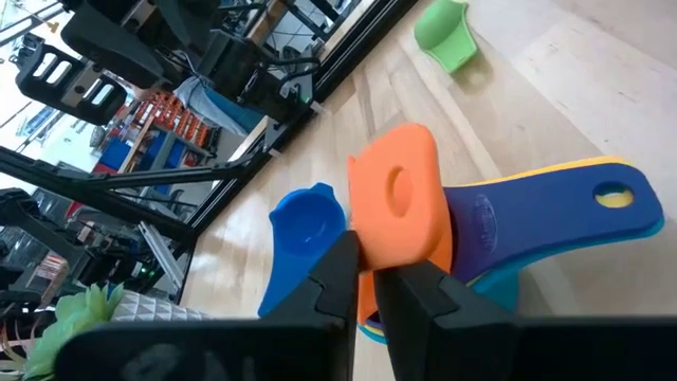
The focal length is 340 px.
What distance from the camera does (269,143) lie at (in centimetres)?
54.5

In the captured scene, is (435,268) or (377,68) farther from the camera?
(377,68)

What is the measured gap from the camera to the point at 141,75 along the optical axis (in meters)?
0.24

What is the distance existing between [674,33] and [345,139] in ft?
0.94

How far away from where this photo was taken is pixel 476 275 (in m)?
0.13

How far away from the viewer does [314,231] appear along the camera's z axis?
0.31m

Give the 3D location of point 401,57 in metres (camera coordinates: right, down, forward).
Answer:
(0.074, -0.152, 0.390)

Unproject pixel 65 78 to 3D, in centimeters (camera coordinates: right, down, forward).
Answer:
(-18.7, -7.7, 23.2)

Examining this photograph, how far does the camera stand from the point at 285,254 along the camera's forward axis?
30.3 cm

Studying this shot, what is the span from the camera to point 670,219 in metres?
0.14

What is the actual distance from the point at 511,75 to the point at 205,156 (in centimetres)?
428.4

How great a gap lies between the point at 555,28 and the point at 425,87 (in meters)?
0.11

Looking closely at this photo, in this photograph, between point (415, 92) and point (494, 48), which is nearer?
point (494, 48)

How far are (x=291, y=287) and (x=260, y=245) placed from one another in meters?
0.16

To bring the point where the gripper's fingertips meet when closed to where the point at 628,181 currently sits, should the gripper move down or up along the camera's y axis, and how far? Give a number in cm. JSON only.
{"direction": "up", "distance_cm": 2.2}

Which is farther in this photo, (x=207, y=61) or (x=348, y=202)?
(x=207, y=61)

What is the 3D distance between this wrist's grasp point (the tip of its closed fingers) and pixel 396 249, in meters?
0.02

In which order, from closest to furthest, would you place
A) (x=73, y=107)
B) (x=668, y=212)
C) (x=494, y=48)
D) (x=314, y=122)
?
1. (x=668, y=212)
2. (x=73, y=107)
3. (x=494, y=48)
4. (x=314, y=122)

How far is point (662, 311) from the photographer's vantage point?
0.13 meters

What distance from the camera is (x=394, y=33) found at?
435mm

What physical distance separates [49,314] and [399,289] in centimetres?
64.7

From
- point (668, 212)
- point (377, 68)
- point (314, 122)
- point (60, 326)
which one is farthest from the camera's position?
point (314, 122)

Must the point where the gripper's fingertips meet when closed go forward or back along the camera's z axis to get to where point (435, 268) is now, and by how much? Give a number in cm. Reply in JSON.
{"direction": "back", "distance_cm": 3.1}

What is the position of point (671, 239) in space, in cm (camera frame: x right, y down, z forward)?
(13.6, 2.0, 13.8)

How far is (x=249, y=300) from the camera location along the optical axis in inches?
16.01

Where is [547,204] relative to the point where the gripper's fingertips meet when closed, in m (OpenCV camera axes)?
(0.069, -0.013, 0.018)

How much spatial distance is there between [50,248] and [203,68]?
60.3 centimetres
